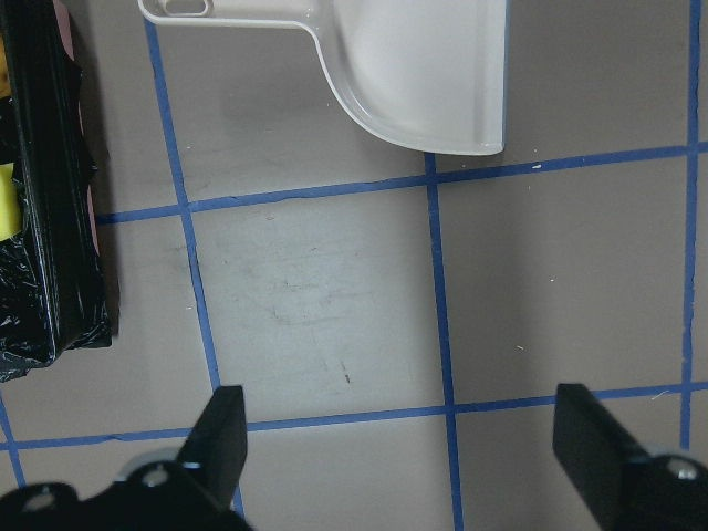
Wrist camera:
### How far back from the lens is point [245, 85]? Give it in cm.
That's 47 centimeters.

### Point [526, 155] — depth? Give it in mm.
It's 477 millimeters away.

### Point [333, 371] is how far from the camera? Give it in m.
Estimated at 0.53 meters.

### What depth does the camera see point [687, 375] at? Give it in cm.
Point [687, 375] sits about 52 centimeters away.

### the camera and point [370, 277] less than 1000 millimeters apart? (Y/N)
Y

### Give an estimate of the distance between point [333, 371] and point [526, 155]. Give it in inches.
Roughly 11 inches.

